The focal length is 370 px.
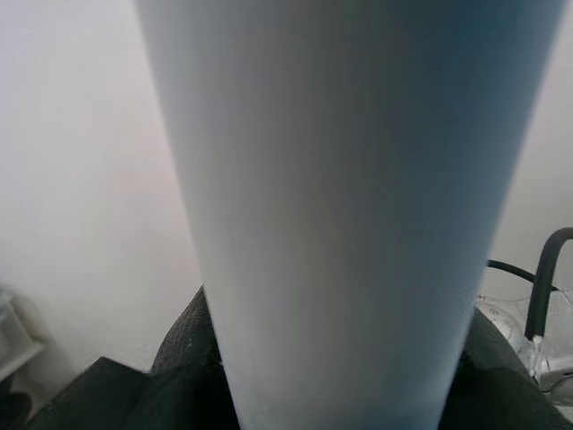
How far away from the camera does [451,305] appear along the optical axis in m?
0.06

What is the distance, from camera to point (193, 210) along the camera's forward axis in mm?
61

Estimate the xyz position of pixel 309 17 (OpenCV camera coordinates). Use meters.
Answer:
(0.003, -0.022, 0.041)

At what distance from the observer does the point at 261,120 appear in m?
0.05

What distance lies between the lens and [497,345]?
67 millimetres

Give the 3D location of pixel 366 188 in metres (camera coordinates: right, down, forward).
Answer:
(0.011, -0.003, 0.049)

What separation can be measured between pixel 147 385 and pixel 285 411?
0.081 ft

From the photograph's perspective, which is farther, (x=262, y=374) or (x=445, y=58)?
(x=262, y=374)

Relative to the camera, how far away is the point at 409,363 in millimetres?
62

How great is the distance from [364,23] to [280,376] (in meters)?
0.06

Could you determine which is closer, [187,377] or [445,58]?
[445,58]

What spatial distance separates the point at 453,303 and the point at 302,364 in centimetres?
2.7

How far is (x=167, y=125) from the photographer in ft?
0.19

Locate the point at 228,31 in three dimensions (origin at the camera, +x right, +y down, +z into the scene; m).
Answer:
(-0.007, -0.022, 0.044)

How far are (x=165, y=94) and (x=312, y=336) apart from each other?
4.4 cm

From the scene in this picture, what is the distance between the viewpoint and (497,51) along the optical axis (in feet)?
0.14

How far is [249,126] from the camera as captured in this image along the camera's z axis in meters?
0.05

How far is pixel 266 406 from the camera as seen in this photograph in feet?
0.22

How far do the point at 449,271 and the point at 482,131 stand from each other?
2.1cm
